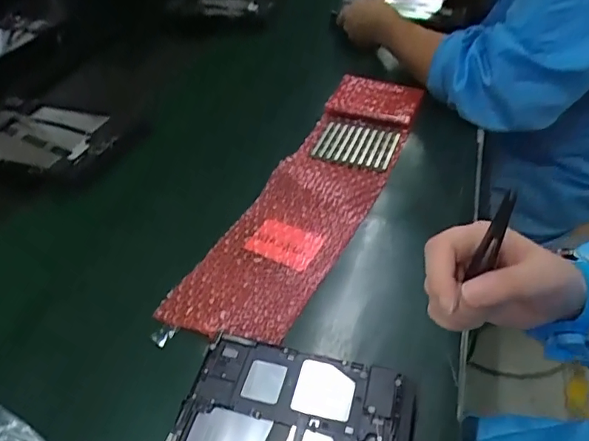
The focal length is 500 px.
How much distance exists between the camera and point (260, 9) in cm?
100.2

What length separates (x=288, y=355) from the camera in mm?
387

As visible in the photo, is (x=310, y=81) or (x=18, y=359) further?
(x=310, y=81)

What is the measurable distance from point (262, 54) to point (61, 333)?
71.0cm

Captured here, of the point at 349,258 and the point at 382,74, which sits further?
the point at 382,74

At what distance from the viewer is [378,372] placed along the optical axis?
1.224 ft

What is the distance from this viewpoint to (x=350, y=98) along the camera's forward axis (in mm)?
708

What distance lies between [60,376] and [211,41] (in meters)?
0.777

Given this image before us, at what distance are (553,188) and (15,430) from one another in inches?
31.13

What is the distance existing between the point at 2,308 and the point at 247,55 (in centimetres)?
71.5

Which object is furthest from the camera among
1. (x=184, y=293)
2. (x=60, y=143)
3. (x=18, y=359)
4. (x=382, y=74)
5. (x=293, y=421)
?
(x=382, y=74)

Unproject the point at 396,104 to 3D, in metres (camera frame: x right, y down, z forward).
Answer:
(0.147, -0.166, 0.717)

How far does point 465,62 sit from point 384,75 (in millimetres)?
324

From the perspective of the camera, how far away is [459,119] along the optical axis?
678 millimetres

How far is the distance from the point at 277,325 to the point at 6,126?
0.508 m

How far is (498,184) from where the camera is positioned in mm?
802

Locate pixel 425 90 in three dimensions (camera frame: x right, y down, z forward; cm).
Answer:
(18.2, -18.0, 69.2)

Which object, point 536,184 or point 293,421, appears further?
point 536,184

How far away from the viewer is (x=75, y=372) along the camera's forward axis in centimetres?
55.1

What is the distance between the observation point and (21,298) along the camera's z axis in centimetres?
54.1

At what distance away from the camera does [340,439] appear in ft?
1.113

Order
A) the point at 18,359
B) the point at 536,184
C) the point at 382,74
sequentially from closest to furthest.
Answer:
1. the point at 18,359
2. the point at 536,184
3. the point at 382,74

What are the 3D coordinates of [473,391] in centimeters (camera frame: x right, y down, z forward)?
(37.1, 35.3, 103.2)
